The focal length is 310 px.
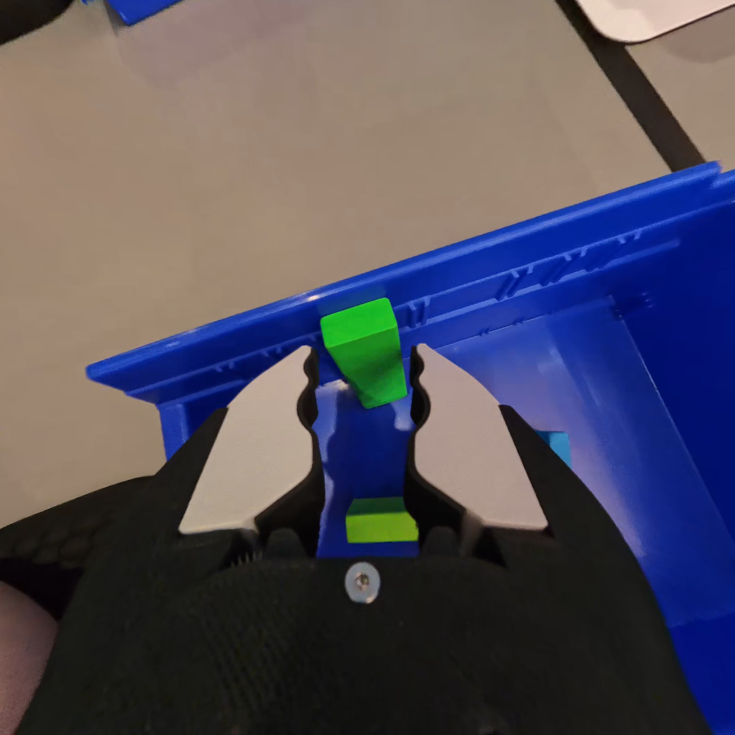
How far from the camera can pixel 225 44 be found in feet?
0.912

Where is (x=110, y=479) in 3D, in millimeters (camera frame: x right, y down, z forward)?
(-182, 79, 218)

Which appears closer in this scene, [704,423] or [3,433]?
[704,423]

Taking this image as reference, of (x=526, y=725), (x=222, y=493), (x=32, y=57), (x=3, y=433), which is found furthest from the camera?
(x=32, y=57)

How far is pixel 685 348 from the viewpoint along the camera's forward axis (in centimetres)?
16.4

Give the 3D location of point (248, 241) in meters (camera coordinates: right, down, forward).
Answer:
(-0.093, -0.098, 0.240)

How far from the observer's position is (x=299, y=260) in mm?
233

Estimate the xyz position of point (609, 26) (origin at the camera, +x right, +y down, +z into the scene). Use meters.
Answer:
(0.183, -0.258, 0.233)

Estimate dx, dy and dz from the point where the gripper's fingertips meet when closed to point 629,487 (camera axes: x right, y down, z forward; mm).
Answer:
(154, 76, 35)

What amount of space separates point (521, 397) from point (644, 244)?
0.098 m

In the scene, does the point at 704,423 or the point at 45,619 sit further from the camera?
the point at 45,619

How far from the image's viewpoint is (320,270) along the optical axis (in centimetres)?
22.9

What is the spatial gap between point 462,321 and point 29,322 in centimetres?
33.4

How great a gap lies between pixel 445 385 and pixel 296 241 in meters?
0.186

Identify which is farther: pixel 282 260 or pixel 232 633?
pixel 282 260

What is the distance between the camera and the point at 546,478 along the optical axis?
0.072 metres

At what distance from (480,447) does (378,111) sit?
0.926ft

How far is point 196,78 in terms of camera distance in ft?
0.902

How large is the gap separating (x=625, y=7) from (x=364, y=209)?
0.825 ft

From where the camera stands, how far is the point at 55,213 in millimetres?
265

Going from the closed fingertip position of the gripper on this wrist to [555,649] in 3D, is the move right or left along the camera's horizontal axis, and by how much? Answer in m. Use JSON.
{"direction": "right", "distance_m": 0.028}

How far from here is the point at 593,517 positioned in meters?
0.064

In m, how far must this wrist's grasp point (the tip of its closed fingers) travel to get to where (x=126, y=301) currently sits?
0.217

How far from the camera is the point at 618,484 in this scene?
0.181 meters

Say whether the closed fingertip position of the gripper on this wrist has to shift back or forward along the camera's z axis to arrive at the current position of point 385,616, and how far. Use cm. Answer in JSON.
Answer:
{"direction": "back", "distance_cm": 9.9}

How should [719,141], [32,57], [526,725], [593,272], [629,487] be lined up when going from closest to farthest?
[526,725]
[593,272]
[629,487]
[719,141]
[32,57]

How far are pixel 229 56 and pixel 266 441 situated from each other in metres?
0.367
